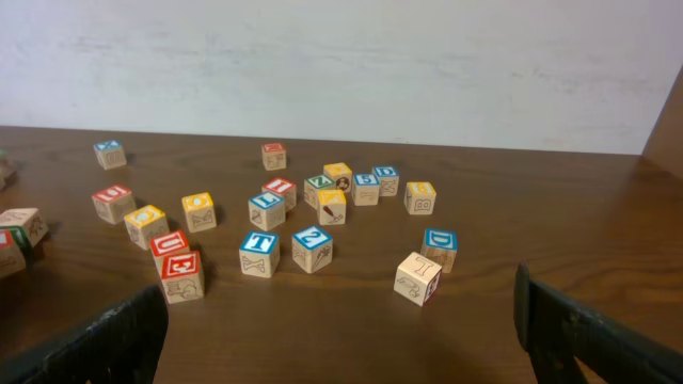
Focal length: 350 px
1. In the camera image, which one lacks the other on its right side: the pale block located at (259,250) or the pale wooden cube located at (418,272)? Return JSON.
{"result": "the pale wooden cube"}
2. If you widened the canvas to add room next to the pale wooden cube located at (418,272) on the side away from the pale block located at (259,250), which edge would you extend, right or left? Return JSON.
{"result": "right"}
